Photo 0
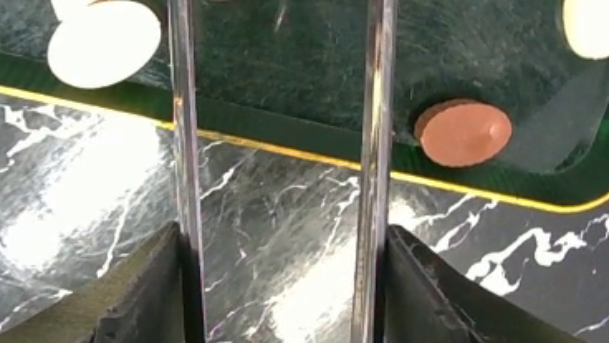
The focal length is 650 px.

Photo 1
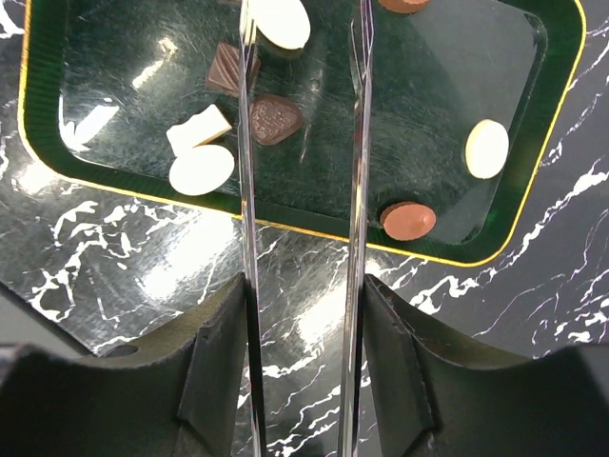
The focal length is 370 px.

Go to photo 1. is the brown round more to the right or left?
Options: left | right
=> right
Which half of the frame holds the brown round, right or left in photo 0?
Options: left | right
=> right
